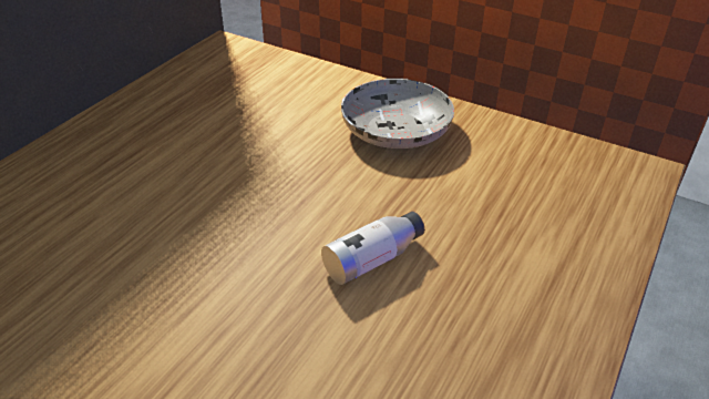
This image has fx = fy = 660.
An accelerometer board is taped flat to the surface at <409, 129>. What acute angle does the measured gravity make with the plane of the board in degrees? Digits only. 90
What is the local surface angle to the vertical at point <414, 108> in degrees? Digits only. 65
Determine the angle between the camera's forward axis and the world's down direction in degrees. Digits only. 50
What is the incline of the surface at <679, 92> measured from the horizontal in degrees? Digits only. 90
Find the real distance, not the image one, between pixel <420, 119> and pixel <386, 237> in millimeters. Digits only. 295
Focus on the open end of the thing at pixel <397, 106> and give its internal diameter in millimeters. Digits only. 151
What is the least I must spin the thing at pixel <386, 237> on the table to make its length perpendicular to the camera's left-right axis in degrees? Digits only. 54
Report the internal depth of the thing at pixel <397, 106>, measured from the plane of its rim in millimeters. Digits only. 35
